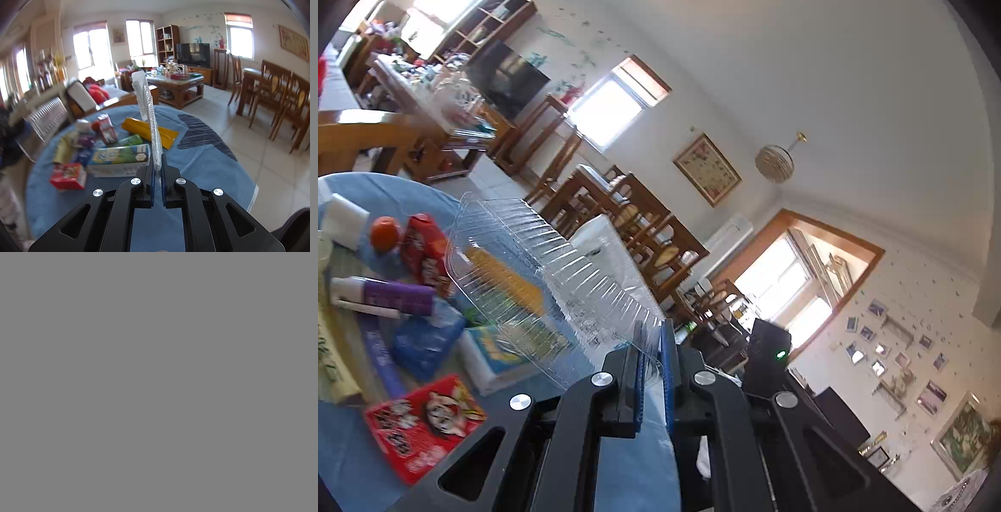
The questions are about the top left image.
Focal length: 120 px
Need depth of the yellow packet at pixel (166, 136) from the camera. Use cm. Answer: 28.3 cm
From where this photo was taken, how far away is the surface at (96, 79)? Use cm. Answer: 287.2 cm
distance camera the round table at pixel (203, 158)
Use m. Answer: 0.227 m
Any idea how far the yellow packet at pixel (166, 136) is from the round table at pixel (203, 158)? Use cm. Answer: 10.1 cm
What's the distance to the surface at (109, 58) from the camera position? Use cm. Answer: 296.5 cm
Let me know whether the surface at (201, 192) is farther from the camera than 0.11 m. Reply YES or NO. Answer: NO
